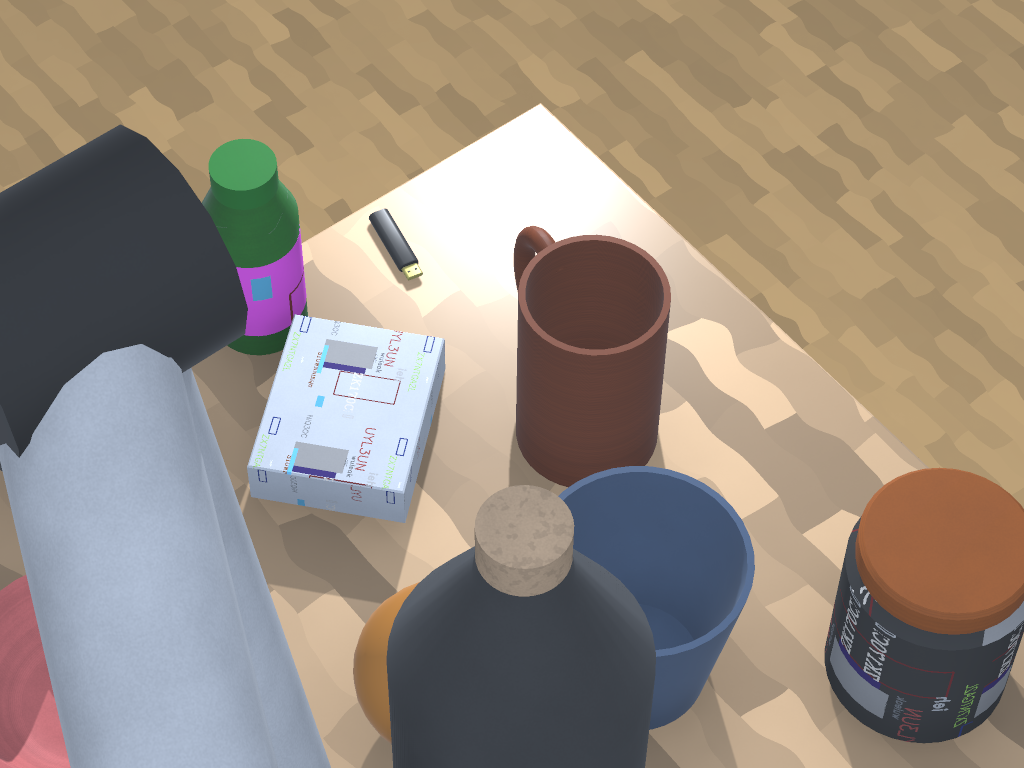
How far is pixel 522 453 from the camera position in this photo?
3.780 feet

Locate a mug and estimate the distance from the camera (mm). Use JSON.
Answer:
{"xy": [580, 387], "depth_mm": 1079}

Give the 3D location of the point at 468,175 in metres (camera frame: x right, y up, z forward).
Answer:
(-0.022, 0.103, 1.251)

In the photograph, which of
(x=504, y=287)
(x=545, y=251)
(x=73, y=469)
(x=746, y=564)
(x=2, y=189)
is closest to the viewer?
(x=73, y=469)

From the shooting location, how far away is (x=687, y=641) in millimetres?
1092

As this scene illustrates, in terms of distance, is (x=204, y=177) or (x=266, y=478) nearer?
(x=266, y=478)

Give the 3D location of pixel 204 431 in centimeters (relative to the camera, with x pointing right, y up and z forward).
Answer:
(-8.4, -1.3, 69.3)

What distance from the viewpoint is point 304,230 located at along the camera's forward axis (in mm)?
2433

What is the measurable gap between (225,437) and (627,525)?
20.4 cm

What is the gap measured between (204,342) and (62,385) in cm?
4.4

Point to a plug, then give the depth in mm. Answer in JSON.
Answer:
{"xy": [395, 243], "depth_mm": 1217}

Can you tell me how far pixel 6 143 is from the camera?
8.182 feet

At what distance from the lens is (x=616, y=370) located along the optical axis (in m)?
1.07

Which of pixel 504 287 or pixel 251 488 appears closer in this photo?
pixel 251 488

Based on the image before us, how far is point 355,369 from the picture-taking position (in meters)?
1.15

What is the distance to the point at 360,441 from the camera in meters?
1.13

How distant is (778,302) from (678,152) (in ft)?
0.68

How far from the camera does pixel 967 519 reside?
1.01 metres

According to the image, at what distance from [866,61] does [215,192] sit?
5.113ft
